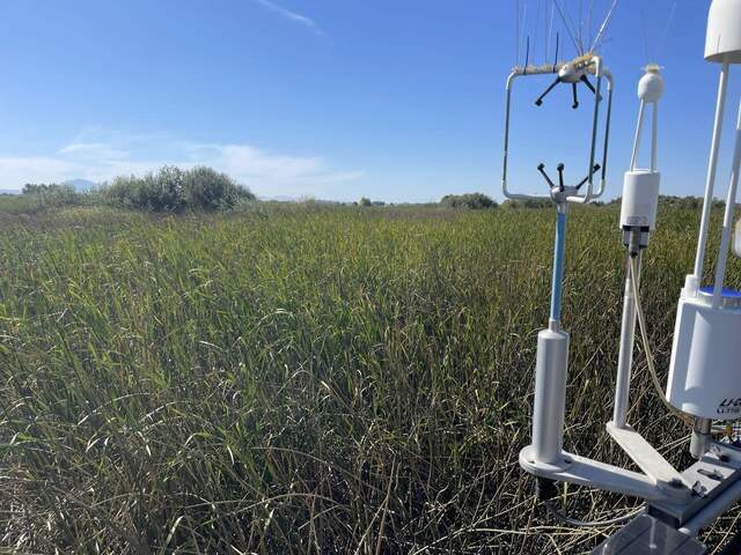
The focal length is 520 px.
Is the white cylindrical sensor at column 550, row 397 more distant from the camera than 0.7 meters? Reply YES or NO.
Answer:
YES
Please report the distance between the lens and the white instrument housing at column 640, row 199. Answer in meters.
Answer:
roughly 1.052 meters
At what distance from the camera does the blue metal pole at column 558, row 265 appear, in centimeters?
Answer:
roughly 105.6 centimeters
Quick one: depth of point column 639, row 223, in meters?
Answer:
roughly 1.064 meters
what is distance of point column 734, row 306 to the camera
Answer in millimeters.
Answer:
roughly 989 millimeters
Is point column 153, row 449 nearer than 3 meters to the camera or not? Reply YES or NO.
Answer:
YES
